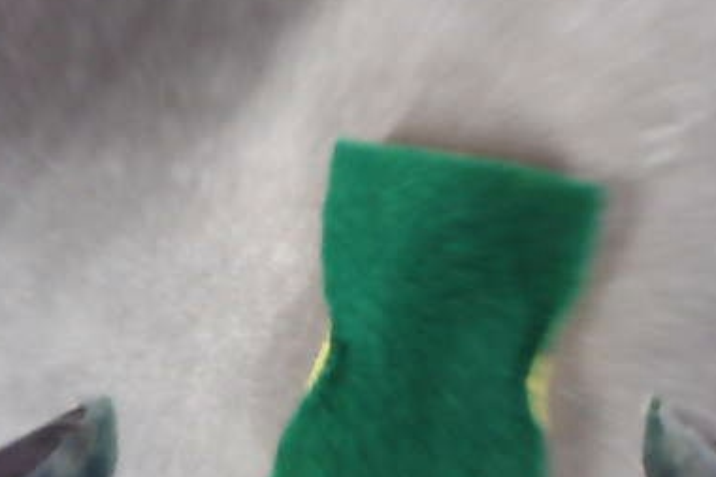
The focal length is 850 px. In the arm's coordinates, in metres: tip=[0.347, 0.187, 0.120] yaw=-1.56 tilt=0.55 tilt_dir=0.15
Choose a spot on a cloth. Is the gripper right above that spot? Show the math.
Cloth: at (434, 361)
Going straight down, the gripper lands at: (405, 413)
Error right in the picture ≈ 0.007 m
Error up in the picture ≈ 0.012 m
Picture right, in the arm's axes = (cos(yaw), sin(yaw)) = (cos(-1.56), sin(-1.56)) = (0.011, -1.000)
Picture up, in the arm's axes = (-sin(yaw), cos(yaw)) = (1.000, 0.011)
Move = error right · picture right + error up · picture up = 0.007 · (0.011, -1.000) + 0.012 · (1.000, 0.011) = (0.012, -0.007) m
New position = tip + move = (0.347, 0.187) + (0.012, -0.007) = (0.359, 0.180) m
Length of the move = √(0.012² + (-0.007)²) = 0.014 m
Lined up (within 0.02 m)? 0.014 < 0.02, so yes
